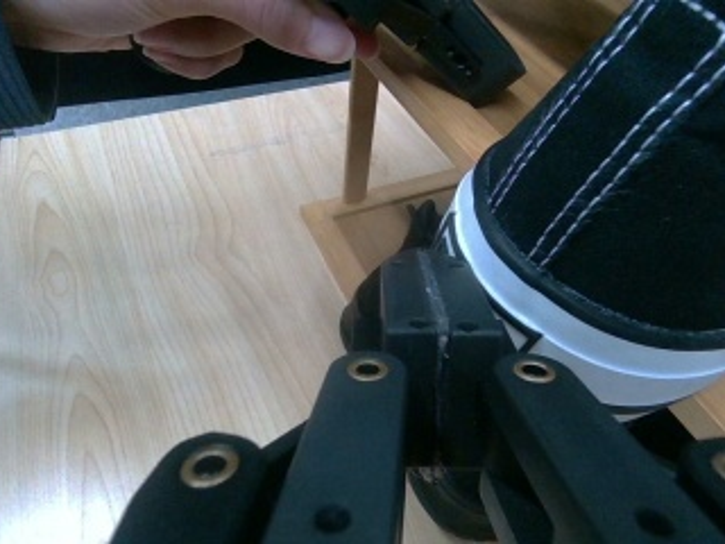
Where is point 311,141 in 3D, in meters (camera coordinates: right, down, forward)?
(-0.049, -0.127, 0.479)

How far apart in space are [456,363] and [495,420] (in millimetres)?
11

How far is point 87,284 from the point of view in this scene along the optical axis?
0.352 meters

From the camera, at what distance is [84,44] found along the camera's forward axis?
18.4cm

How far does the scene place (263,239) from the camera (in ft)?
1.297

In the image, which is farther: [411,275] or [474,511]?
[474,511]

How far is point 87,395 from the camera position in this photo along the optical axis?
302 millimetres

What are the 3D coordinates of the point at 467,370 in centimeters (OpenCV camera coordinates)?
(1.7, 1.6, 8.0)

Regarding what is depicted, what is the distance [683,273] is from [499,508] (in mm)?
65

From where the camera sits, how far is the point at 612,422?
0.061 m

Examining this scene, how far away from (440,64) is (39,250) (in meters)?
0.327

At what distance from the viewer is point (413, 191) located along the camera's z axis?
0.430 metres

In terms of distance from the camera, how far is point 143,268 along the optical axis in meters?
0.366

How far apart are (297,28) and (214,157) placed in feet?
0.985

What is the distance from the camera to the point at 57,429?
28.7cm

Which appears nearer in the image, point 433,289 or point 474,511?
point 433,289

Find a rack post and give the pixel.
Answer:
(359, 130)

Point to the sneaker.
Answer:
[676, 193]
